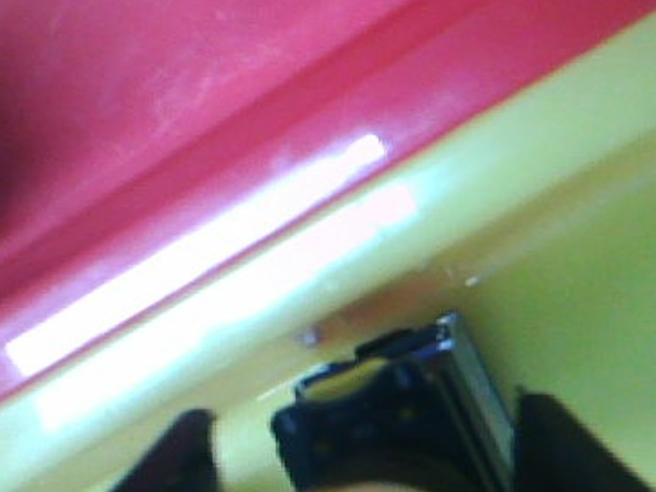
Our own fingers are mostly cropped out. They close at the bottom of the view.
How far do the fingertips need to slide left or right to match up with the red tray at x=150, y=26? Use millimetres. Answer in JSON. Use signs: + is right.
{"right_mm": -39}

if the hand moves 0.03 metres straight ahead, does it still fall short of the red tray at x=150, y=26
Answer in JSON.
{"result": true}

